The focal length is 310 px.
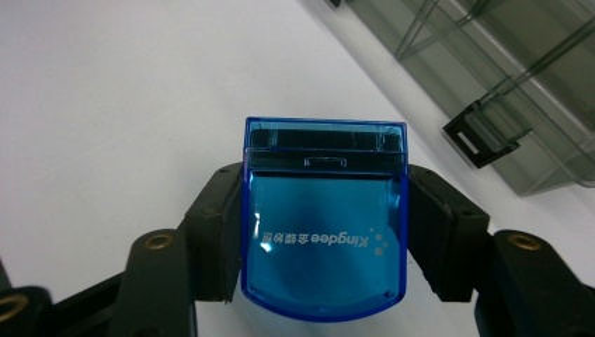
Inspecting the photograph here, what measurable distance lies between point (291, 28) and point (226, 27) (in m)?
0.04

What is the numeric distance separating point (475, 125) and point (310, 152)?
0.09 m

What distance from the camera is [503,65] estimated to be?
176mm

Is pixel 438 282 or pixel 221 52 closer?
pixel 438 282

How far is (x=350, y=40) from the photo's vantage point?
0.574ft

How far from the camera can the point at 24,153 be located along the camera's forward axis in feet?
0.45

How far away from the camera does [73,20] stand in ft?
0.54

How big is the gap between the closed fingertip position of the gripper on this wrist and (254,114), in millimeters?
62

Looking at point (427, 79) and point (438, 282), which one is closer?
point (438, 282)

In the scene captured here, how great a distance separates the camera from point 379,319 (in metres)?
0.13

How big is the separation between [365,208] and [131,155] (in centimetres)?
11.4

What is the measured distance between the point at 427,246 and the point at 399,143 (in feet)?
0.09

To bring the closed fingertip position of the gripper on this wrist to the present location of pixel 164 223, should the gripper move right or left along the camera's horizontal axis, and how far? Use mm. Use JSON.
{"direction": "left", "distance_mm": 67}

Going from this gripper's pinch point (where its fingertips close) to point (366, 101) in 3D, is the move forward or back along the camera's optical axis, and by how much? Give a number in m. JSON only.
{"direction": "forward", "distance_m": 0.050}

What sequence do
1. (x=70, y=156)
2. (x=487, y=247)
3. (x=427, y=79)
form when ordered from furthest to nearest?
(x=427, y=79) → (x=70, y=156) → (x=487, y=247)

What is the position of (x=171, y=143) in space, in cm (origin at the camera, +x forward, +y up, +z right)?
(14.5, 1.1, -6.0)

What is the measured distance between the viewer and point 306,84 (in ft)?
0.53

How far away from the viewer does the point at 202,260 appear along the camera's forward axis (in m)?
0.07

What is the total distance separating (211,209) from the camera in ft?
0.23

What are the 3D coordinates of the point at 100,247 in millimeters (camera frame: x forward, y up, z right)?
(128, -34, -83)

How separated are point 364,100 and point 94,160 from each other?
135 millimetres

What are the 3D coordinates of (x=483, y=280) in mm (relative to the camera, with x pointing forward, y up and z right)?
(68, -25, 42)

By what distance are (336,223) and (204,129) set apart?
0.307 feet

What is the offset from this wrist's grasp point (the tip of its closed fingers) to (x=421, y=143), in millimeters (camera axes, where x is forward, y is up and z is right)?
(44, 19, 55)

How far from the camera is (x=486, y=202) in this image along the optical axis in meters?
0.15

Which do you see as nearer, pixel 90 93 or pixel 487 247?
pixel 487 247

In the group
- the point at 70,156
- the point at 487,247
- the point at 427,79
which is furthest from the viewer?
the point at 427,79
